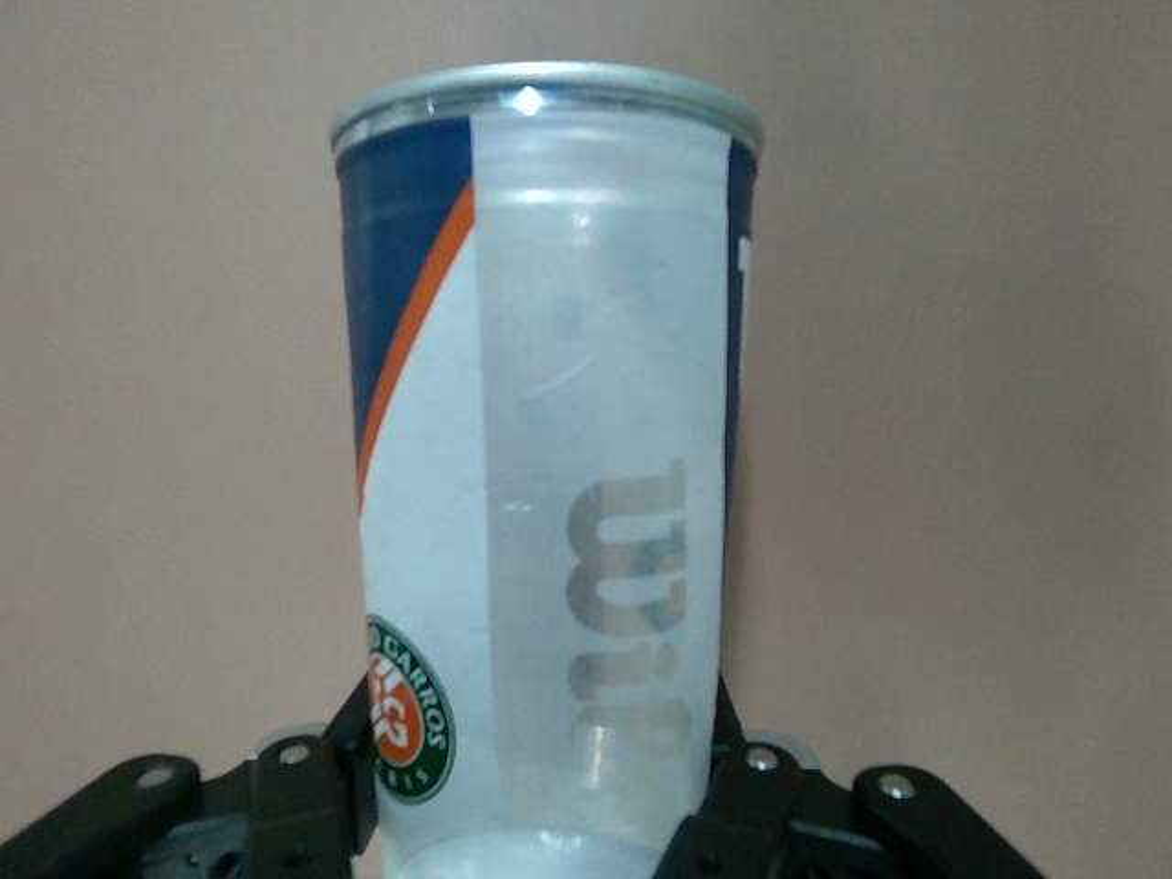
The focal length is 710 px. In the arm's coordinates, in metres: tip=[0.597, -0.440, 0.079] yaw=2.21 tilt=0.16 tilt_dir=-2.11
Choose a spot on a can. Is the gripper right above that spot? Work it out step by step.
Can: at (550, 477)
Spot straight below the gripper: (547, 715)
Gap right in the picture ≈ 0.010 m
Gap up in the picture ≈ 0.054 m
Picture right, in the arm's axes = (cos(yaw), sin(yaw)) = (cos(2.21), sin(2.21)) = (-0.597, 0.803)
Picture up, in the arm's axes = (-sin(yaw), cos(yaw)) = (-0.803, -0.597)
Move = gap right × picture right + gap up × picture up = 0.010 × (-0.597, 0.803) + 0.054 × (-0.803, -0.597) = (-0.049, -0.024) m
Goal = tip + move = (0.597, -0.440) + (-0.049, -0.024) = (0.548, -0.464) m
Length of the move = √((-0.049)² + (-0.024)²) = 0.055 m
Lined up (within 0.02 m)? 0.055 ≥ 0.02, so no
